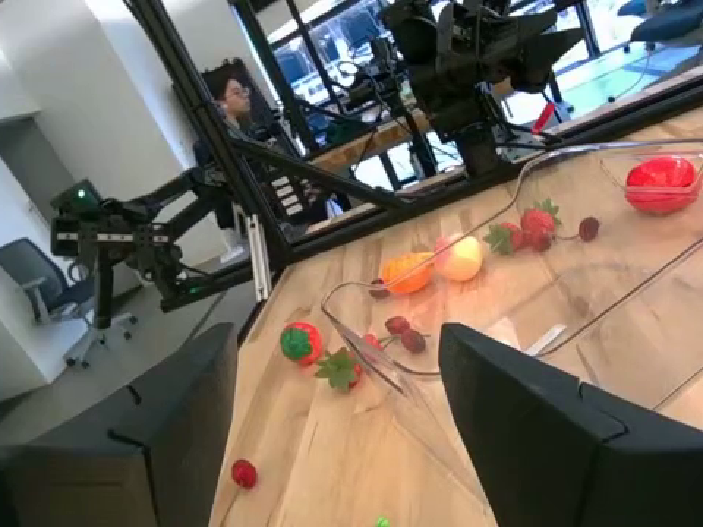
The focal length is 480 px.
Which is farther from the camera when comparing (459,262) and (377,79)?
(377,79)

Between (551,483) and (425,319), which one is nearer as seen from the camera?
(551,483)

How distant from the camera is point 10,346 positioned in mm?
2898

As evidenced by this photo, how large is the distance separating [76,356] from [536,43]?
3619 millimetres

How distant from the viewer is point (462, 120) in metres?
0.68

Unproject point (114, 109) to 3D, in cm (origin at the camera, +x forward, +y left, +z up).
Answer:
(364.5, 190.3, 124.5)

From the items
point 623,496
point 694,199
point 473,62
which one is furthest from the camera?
point 473,62

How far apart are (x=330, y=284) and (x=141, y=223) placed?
38.4 centimetres

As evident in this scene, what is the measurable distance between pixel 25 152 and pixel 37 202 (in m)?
0.43

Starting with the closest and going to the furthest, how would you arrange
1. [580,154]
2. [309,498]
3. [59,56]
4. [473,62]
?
1. [309,498]
2. [473,62]
3. [580,154]
4. [59,56]

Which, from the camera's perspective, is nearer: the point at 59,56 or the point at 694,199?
the point at 694,199

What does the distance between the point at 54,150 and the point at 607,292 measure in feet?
14.45

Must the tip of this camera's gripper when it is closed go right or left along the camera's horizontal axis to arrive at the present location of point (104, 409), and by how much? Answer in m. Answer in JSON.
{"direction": "left", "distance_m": 0.034}

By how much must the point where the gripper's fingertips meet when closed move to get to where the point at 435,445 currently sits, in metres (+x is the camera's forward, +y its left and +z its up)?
(0.215, -0.055, -0.104)

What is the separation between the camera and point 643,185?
0.47 meters

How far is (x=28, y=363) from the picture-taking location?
294.4 centimetres

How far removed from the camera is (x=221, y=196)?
31.84 inches

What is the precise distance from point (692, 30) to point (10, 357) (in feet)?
15.81

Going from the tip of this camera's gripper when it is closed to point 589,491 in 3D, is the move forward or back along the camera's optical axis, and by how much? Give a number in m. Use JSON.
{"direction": "back", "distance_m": 0.046}

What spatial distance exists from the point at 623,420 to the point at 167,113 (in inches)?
170.70

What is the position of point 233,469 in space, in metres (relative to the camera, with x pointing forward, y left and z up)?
(0.365, 0.093, -0.161)

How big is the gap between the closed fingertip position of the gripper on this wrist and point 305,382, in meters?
0.37

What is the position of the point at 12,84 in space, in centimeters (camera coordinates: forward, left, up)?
(350.9, 269.7, 143.1)

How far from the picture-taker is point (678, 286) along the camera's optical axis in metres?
0.37

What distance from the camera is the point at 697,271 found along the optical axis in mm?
372

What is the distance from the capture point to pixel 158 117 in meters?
3.75

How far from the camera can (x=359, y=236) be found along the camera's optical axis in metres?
0.80
